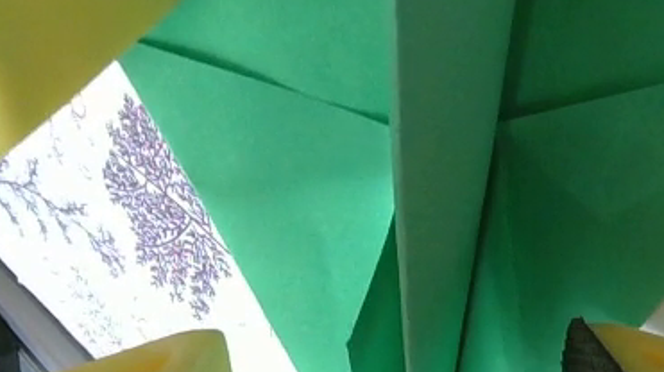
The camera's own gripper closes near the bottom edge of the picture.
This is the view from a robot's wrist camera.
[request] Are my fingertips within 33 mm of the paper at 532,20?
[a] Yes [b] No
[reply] b
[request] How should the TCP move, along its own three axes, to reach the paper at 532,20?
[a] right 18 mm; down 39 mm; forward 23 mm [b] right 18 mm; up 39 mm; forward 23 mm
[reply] b
